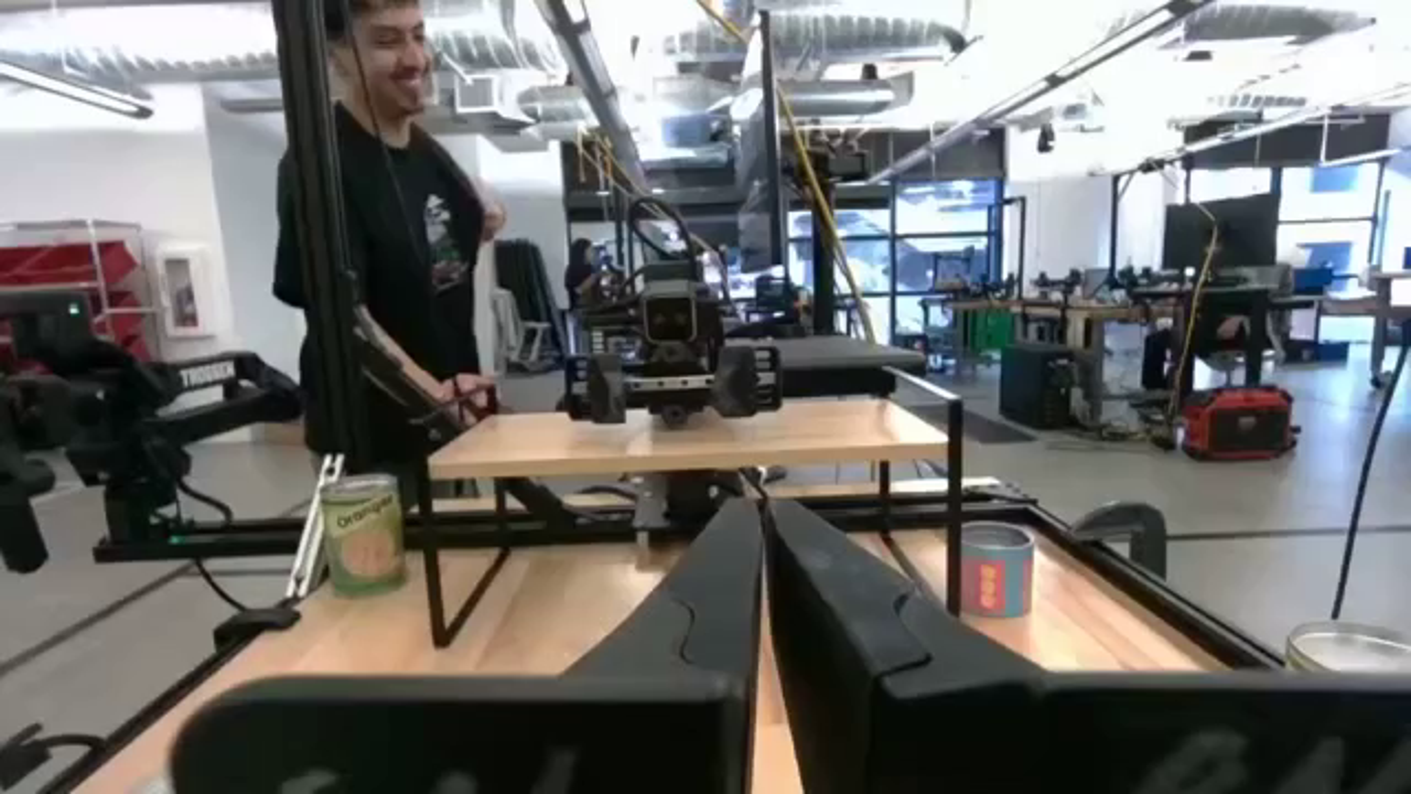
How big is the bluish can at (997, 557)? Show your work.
True span ≈ 7.5 cm
Edge pixels: (997, 523), (997, 616)
Span in the image = 616 − 523 = 93 px
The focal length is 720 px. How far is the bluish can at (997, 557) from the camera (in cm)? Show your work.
Depth = focal length × true span / span in the image = 720 × 7.5 / 93 = 58.1 cm
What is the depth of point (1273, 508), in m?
3.253
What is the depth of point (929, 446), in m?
0.530
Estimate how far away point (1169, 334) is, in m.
4.637
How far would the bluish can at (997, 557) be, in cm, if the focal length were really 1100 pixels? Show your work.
Depth = focal length × true span / span in the image = 1100 × 7.5 / 93 = 88.7 cm
